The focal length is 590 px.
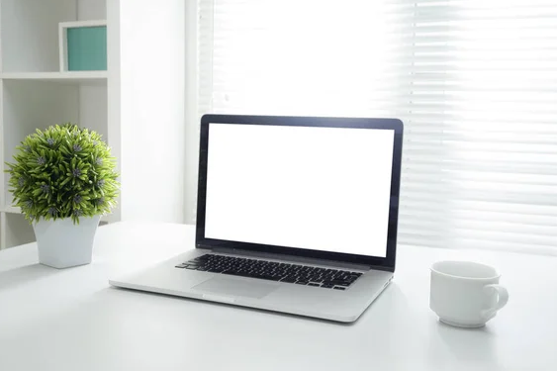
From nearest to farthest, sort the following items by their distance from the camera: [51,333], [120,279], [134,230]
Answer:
1. [51,333]
2. [120,279]
3. [134,230]

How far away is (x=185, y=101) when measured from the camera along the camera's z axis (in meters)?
2.10

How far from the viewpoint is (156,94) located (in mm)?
1900

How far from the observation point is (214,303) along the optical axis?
3.02ft

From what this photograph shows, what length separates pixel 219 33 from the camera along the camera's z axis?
81.0 inches

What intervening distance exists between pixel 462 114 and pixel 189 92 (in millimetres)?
933

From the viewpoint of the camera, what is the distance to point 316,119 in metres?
1.15

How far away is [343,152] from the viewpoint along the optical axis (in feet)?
3.69

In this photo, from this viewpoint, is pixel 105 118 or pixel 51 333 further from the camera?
pixel 105 118

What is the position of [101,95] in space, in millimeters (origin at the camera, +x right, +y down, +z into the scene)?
(-646, -328, 2138)

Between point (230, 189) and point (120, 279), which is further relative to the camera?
point (230, 189)

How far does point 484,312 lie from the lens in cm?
82

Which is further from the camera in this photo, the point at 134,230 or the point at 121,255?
the point at 134,230

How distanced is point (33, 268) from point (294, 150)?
54 cm

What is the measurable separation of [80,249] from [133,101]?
74 cm

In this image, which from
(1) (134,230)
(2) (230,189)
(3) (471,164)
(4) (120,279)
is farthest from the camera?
(3) (471,164)

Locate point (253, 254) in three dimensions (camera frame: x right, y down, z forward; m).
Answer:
(-0.05, 0.14, 1.18)

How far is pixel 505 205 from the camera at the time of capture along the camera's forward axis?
182cm

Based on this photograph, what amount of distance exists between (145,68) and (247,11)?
0.42 meters

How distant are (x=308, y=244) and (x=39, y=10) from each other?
1395 millimetres

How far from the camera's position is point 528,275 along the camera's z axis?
1.16 metres

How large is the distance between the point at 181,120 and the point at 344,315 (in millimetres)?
1377

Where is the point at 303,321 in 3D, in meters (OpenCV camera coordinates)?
(0.04, 0.20, 0.86)
